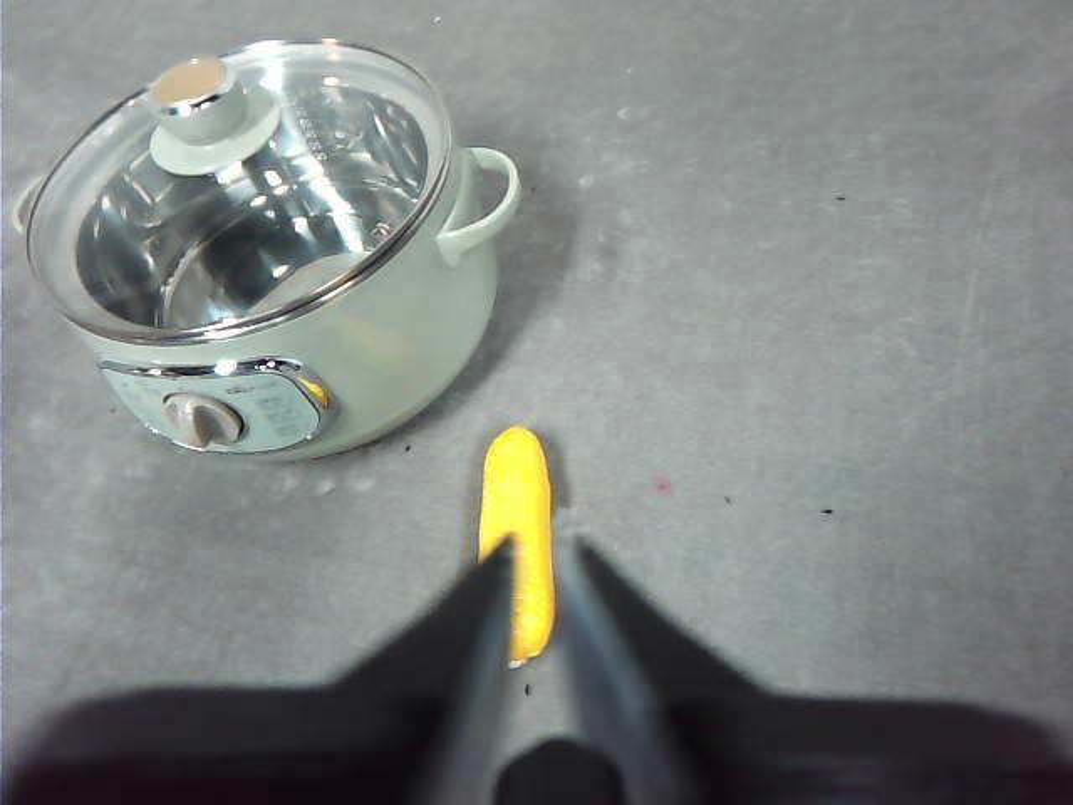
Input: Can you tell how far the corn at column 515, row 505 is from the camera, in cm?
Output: 39.6 cm.
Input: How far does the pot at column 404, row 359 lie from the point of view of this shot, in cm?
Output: 41.2 cm.
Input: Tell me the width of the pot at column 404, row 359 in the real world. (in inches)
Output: 8.6 in.
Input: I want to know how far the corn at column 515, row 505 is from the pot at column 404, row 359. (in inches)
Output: 3.9 in.
